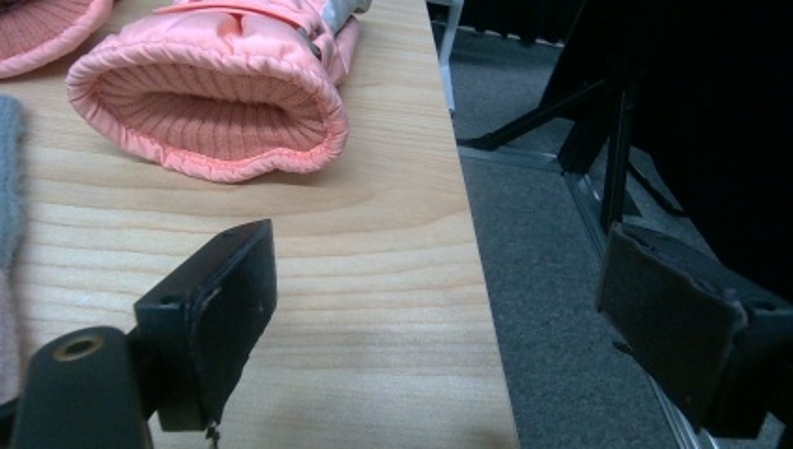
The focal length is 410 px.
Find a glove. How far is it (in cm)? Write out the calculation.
Position in the image: (204, 88)
Opposite edges: (68, 91), (335, 91)
Span in pixels = 335 - 68 = 267 px
Actual span ~ 9.3 cm
Distance from the camera = focal length * actual span / span in pixels = 410 * 9.3 / 267 = 14.3 cm
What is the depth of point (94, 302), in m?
0.12
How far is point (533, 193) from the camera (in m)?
1.19
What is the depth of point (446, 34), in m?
1.53
